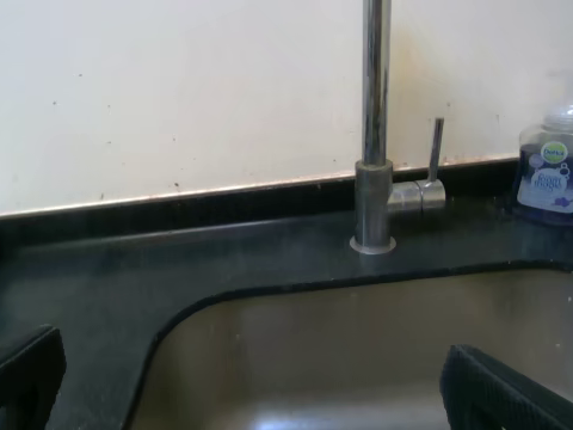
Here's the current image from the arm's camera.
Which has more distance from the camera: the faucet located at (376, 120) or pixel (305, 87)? pixel (305, 87)
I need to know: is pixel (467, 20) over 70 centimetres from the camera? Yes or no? No.
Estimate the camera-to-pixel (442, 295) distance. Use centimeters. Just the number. 36.9
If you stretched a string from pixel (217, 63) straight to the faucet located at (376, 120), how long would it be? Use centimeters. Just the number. 18.9
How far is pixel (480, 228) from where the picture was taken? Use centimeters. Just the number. 42.9
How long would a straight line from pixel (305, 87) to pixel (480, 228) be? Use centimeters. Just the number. 24.2
